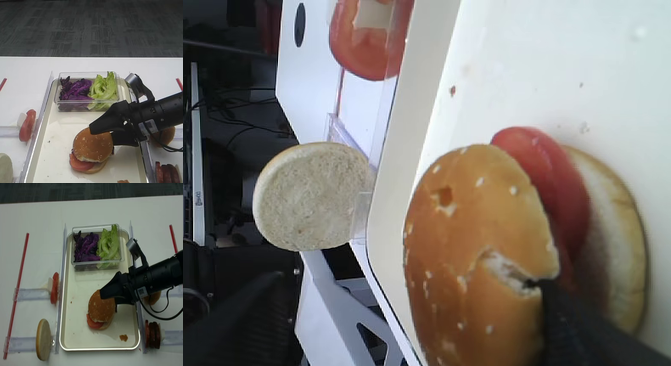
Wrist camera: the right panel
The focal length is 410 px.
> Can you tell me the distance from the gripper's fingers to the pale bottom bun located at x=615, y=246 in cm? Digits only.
7.0
